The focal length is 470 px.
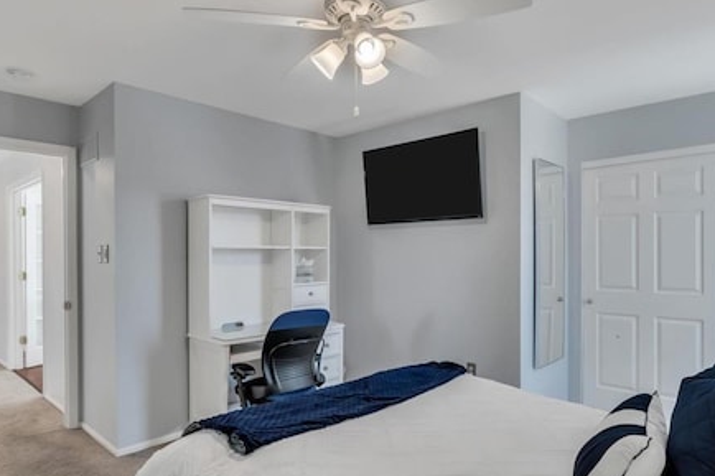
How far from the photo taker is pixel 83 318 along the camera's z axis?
3.51 metres

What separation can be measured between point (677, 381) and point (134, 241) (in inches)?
159

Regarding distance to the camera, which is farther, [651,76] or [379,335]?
[379,335]

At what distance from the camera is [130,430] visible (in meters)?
3.08

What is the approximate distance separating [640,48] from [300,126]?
8.57 feet

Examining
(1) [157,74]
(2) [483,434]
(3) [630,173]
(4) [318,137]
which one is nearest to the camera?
(2) [483,434]

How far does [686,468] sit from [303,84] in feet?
9.48

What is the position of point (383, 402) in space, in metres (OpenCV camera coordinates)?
(0.11, 0.71, 1.97)

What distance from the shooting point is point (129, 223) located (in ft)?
10.4

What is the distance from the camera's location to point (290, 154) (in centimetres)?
422

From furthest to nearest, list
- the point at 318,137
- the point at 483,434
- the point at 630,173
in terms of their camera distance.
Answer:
the point at 318,137 → the point at 630,173 → the point at 483,434

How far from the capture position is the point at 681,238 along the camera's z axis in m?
3.42

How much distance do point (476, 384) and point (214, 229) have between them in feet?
7.57

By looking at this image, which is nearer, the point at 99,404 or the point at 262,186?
the point at 99,404

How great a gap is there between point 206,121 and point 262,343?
1.76 meters

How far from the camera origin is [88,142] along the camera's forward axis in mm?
3450

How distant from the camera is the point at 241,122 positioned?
12.6ft

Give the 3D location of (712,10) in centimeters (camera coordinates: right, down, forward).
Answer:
(167, -107, 224)

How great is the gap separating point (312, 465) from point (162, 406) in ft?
7.63

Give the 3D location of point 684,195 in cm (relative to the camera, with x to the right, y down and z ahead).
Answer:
(239, -31, 341)

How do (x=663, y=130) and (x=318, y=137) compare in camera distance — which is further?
(x=318, y=137)

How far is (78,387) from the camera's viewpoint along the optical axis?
11.5 feet

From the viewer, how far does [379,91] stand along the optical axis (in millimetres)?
3343
